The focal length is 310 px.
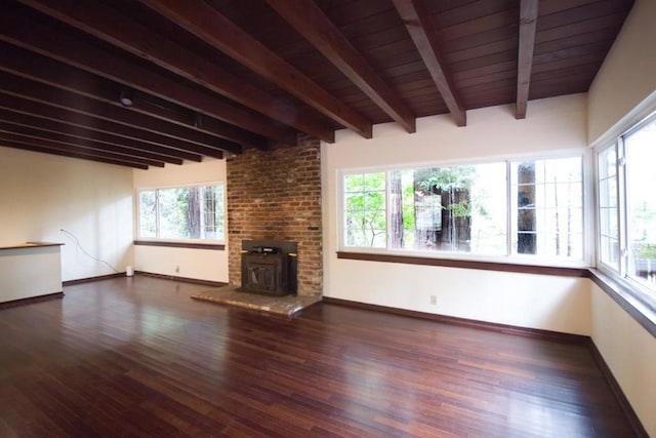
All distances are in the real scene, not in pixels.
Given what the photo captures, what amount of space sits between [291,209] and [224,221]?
1654 millimetres

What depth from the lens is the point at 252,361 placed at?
109 inches

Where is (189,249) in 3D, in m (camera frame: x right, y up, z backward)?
(-2.77, -0.61, -6.11)

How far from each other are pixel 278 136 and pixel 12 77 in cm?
266

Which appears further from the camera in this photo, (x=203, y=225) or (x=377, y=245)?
(x=203, y=225)

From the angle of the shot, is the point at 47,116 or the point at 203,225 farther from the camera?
the point at 203,225

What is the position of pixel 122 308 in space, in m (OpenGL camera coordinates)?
(-2.94, -1.28, -4.38)

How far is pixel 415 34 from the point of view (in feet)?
6.22

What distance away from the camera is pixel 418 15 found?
1.75 meters

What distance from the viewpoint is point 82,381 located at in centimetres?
246

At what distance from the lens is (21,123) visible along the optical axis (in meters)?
3.72

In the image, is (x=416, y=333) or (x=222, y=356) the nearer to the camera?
(x=222, y=356)

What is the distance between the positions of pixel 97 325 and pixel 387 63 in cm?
432

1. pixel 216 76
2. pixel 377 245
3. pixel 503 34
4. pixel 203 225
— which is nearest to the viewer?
pixel 503 34

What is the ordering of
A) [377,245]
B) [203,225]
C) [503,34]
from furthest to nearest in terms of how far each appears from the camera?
1. [203,225]
2. [377,245]
3. [503,34]

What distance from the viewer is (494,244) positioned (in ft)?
11.8

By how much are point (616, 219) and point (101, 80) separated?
15.5 ft

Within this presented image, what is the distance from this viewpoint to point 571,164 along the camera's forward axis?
3221 mm

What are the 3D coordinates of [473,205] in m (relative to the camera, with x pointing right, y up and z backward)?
(1.77, 0.16, -3.73)

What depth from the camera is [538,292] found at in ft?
10.7

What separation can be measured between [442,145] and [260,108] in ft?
7.28

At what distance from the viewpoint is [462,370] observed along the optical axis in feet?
8.50

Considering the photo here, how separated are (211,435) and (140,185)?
638 cm
